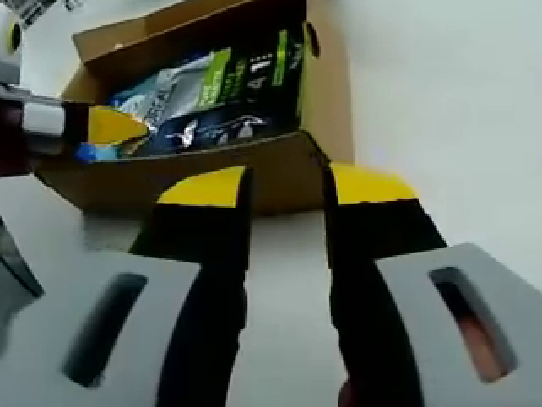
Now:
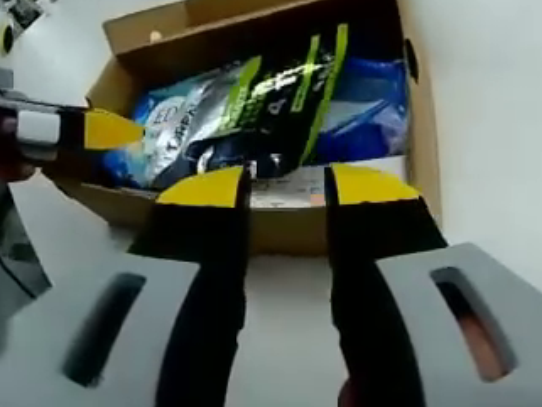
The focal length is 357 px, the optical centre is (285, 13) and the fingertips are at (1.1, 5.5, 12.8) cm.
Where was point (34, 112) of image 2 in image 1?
[39, 104]
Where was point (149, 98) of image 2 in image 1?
[114, 99]
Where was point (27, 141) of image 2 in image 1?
[33, 133]
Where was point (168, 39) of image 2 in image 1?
[128, 45]
